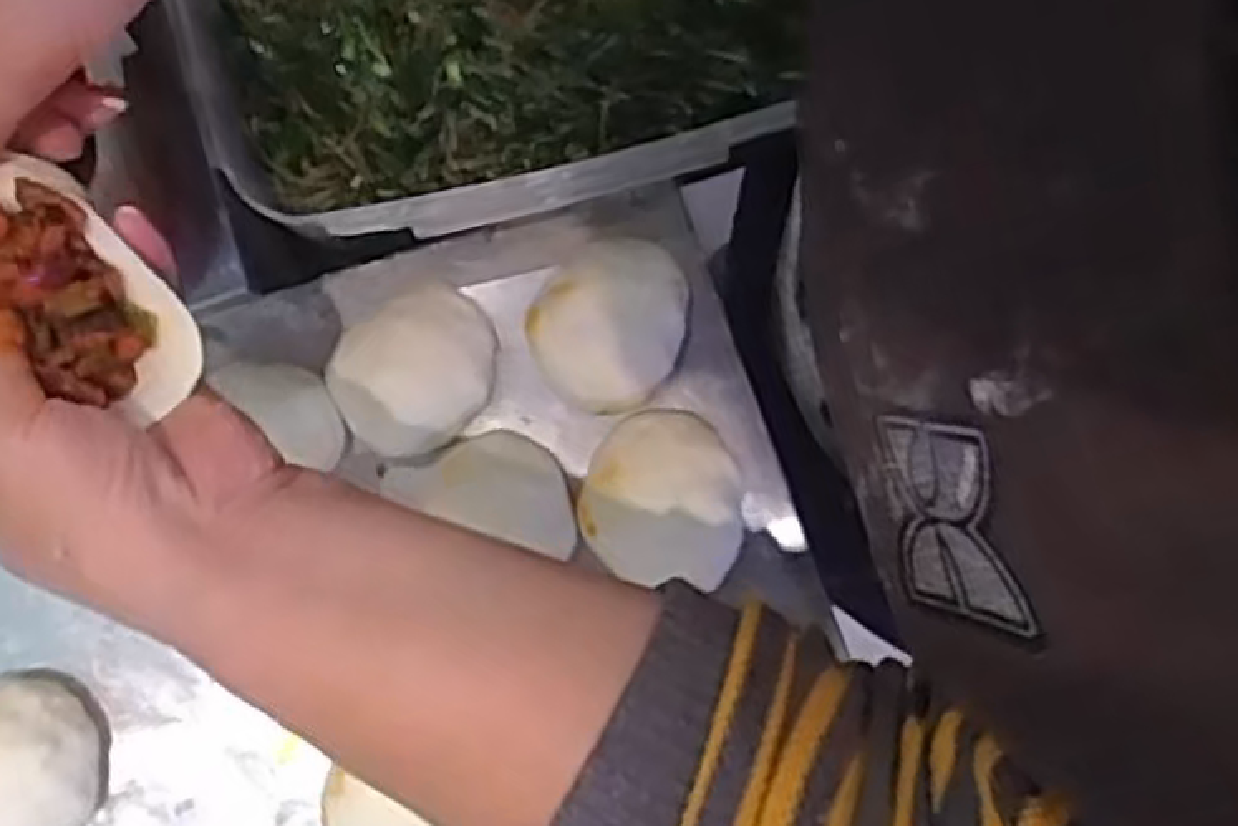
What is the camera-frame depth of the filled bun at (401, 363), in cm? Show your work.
Edge pixels: (341, 414), (494, 330)
Real span parallel to the image plane ≈ 7.8 cm
Span in pixels = √((494 - 341)² + (414 - 330)²) = 175 px
Focal length ≈ 1190 px
Depth = focal length × real span / span in pixels = 1190 × 7.8 / 175 = 53.0 cm
